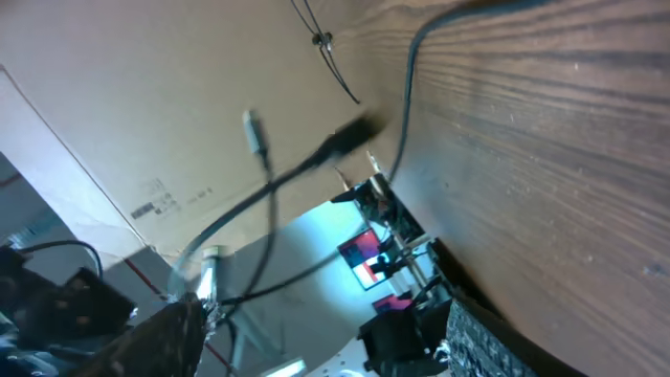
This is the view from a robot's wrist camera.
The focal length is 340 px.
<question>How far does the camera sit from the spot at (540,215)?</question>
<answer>approx. 0.169 meters</answer>
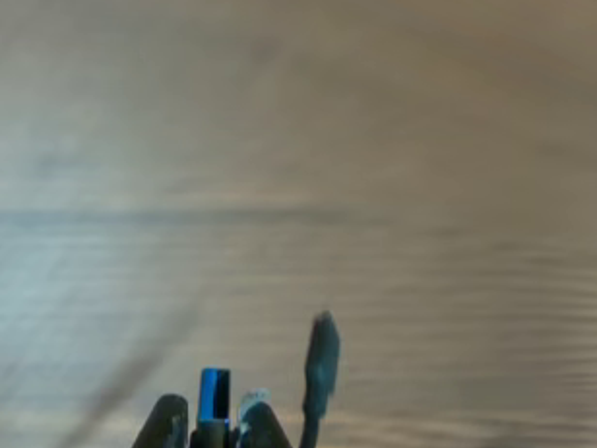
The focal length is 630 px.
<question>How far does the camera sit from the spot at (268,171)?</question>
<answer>approx. 0.363 meters</answer>
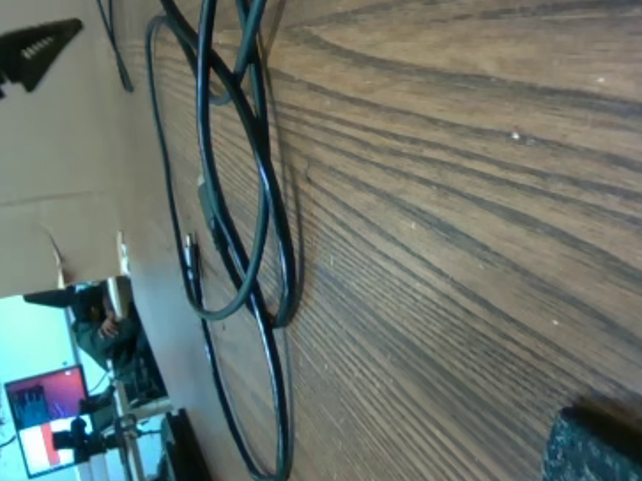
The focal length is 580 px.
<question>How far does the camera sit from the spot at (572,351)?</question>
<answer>approx. 0.097 meters</answer>
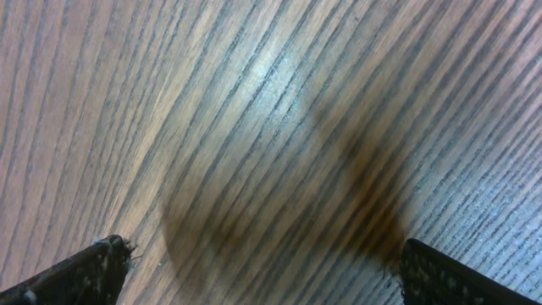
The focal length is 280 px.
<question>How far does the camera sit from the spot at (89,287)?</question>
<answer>approx. 0.072 meters</answer>
